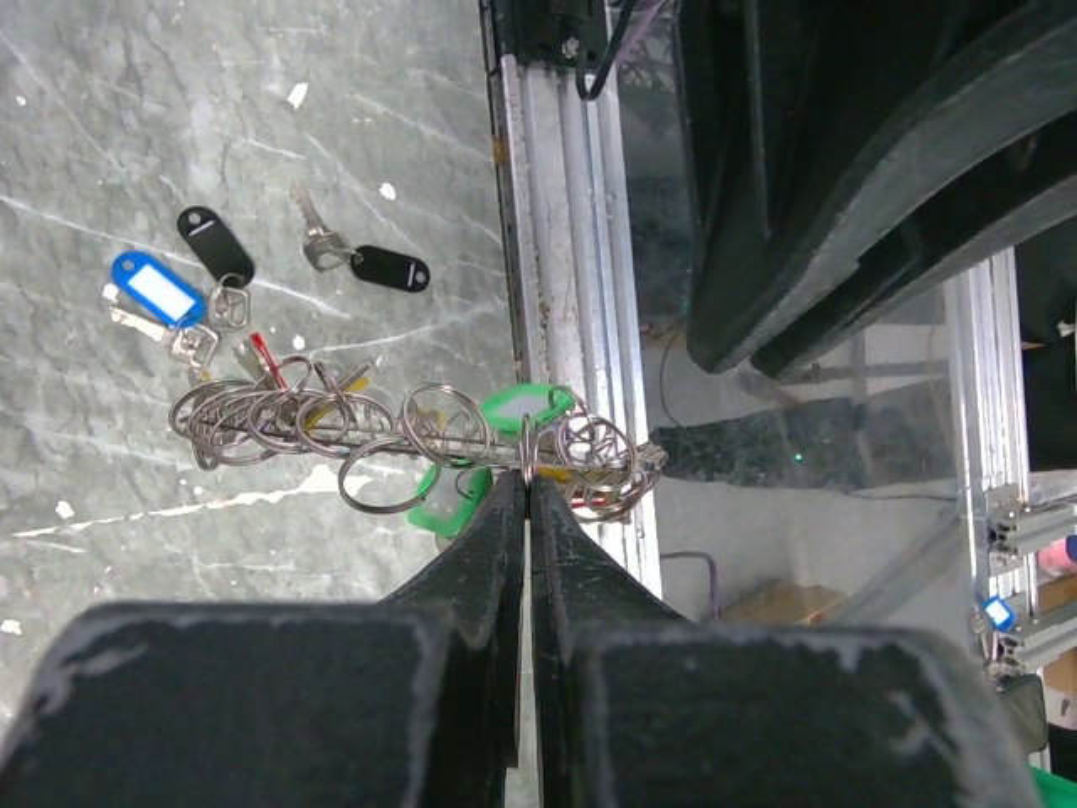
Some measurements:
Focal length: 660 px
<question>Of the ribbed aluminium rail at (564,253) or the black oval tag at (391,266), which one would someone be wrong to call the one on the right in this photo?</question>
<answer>the black oval tag</answer>
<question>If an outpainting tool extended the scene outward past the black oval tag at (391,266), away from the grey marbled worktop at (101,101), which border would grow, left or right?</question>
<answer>right</answer>
